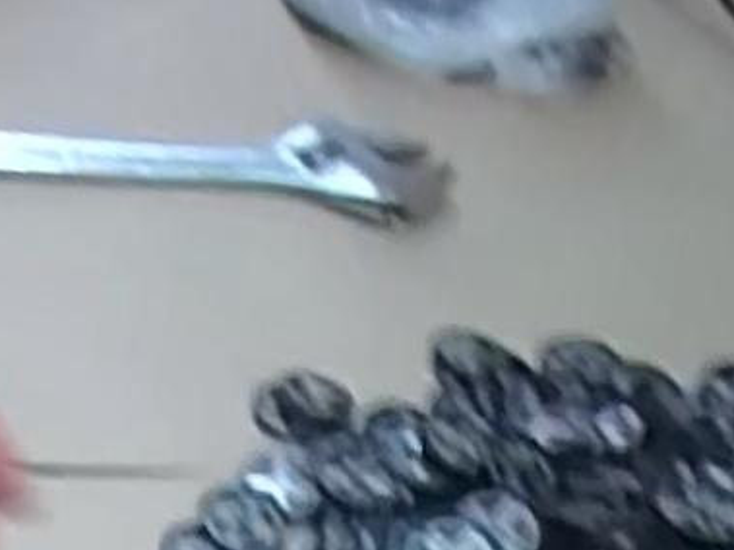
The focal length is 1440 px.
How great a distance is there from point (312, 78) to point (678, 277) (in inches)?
7.88

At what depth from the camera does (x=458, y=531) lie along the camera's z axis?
0.419m

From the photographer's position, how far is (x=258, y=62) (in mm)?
730

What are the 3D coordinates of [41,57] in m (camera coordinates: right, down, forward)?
(-0.175, -0.118, 0.762)

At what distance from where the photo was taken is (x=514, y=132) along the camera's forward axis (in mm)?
714

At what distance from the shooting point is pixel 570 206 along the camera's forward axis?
28.51 inches

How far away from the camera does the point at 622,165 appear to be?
0.735 metres

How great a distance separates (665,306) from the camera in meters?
0.721

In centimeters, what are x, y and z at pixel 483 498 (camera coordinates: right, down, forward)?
(3.3, 6.6, 43.0)

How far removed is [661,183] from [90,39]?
300mm

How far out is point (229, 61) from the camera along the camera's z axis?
0.741 metres

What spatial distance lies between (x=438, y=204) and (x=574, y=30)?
133 millimetres

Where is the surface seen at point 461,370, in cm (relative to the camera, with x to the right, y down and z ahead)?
(3.2, 3.4, 51.8)

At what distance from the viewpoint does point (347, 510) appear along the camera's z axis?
0.438 meters

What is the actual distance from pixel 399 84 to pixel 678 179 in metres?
0.151

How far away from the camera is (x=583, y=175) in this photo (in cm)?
72.8
